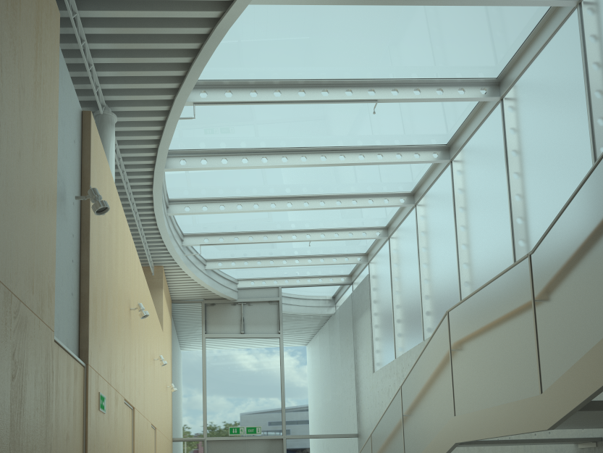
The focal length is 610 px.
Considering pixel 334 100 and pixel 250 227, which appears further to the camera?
pixel 250 227

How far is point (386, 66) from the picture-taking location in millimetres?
8233

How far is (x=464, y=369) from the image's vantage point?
210 inches

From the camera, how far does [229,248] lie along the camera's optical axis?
545 inches

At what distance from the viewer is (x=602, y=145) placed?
21.1 ft

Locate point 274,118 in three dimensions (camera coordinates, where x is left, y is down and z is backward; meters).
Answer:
(0.36, -1.39, -9.05)

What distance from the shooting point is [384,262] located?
1369cm

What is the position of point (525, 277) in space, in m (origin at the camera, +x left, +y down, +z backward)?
(-1.60, 0.36, -4.47)

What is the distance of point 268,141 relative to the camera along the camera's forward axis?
9628 mm

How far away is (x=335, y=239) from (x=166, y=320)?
405 cm

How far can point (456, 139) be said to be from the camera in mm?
10142

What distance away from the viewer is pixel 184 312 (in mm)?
15658

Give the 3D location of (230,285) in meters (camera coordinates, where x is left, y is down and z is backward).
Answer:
(1.80, 1.48, -15.74)

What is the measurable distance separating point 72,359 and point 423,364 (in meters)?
3.67

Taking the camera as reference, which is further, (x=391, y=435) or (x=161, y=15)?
(x=391, y=435)

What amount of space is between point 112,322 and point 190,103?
3231 mm

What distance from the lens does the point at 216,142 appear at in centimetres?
949

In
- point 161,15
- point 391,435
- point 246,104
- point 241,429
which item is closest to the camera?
point 161,15

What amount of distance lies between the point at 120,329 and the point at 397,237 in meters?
7.61

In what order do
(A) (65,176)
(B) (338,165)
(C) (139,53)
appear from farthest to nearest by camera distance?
1. (B) (338,165)
2. (C) (139,53)
3. (A) (65,176)

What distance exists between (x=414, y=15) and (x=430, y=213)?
4269 millimetres

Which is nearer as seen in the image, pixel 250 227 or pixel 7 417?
pixel 7 417

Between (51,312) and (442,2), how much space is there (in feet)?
16.8
